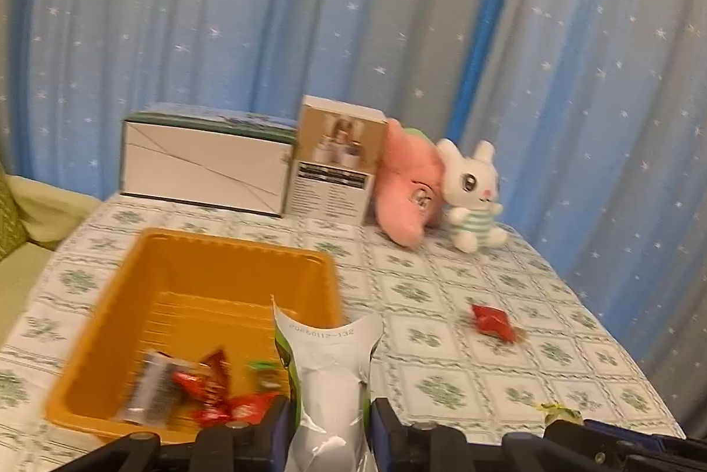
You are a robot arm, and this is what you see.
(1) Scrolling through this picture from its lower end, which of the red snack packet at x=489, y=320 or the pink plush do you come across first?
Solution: the red snack packet
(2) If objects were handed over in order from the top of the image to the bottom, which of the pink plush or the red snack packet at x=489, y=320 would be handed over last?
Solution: the red snack packet
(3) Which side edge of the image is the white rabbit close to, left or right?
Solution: right
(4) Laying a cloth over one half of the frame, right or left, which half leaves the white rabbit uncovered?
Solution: left
